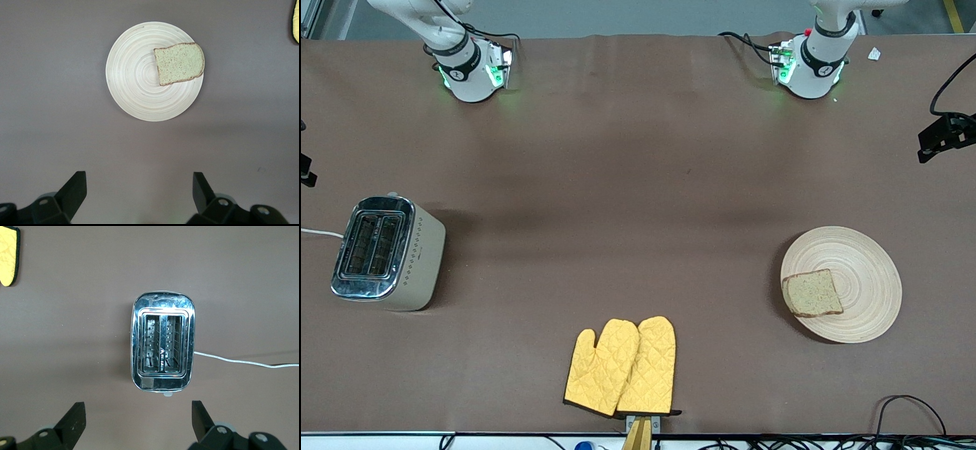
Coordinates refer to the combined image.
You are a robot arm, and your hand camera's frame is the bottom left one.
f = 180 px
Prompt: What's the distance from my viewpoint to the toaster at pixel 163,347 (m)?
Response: 0.44m

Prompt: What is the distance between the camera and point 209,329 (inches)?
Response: 24in

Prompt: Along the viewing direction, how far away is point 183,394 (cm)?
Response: 64cm

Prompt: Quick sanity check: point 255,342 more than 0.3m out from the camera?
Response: yep

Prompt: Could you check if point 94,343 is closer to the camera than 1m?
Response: yep

